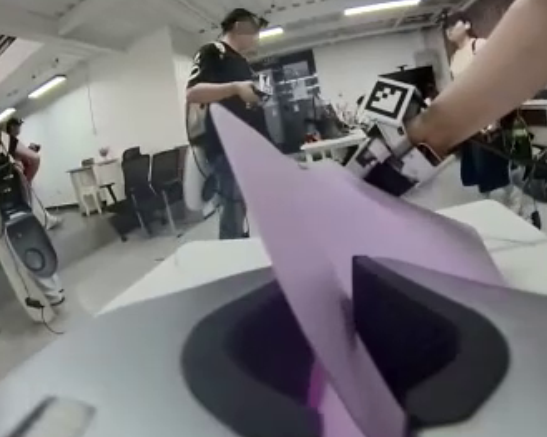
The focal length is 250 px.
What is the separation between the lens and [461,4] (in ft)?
8.074

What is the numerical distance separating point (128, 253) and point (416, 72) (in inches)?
224.63

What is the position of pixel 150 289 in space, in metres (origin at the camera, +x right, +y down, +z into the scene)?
(-0.229, 0.141, 0.484)

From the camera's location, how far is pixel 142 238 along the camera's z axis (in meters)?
3.184

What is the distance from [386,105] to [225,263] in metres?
0.419

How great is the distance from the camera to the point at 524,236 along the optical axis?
0.929 feet

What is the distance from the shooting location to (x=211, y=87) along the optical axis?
42.57 inches

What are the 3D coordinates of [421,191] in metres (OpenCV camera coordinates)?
(1.581, -0.213, 2.424)

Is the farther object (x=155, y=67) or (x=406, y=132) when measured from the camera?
(x=155, y=67)

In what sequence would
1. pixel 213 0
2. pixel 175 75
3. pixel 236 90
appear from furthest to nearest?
pixel 175 75 > pixel 213 0 > pixel 236 90

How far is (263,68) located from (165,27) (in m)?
2.219

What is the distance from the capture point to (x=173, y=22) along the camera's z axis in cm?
290.5

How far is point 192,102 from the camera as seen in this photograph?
1.141m

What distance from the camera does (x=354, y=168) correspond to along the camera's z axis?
1.130 feet

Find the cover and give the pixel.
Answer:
(325, 233)

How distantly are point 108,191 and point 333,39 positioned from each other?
4722 millimetres

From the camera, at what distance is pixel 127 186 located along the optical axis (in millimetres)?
3412

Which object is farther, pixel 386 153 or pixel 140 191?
pixel 140 191
